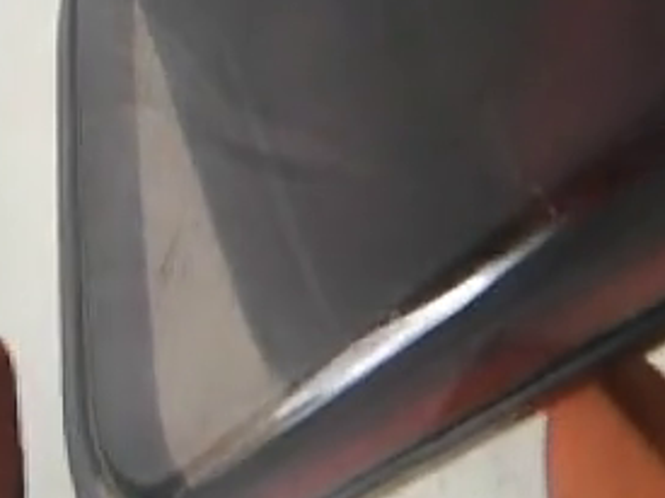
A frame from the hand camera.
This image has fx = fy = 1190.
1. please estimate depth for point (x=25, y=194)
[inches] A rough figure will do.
20 inches
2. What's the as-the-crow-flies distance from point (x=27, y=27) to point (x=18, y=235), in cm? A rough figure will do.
9 centimetres
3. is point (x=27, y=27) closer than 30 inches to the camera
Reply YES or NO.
YES
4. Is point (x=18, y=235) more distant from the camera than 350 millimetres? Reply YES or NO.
YES
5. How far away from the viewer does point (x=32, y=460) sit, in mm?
523 millimetres
